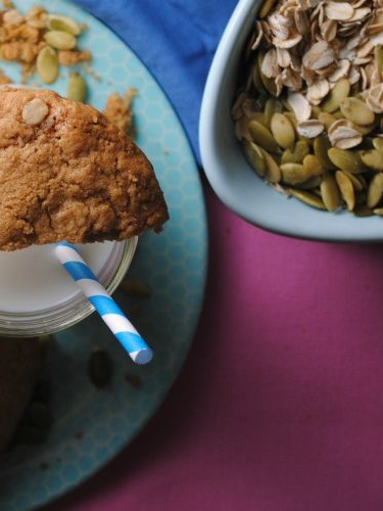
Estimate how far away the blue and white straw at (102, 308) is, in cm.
45.0
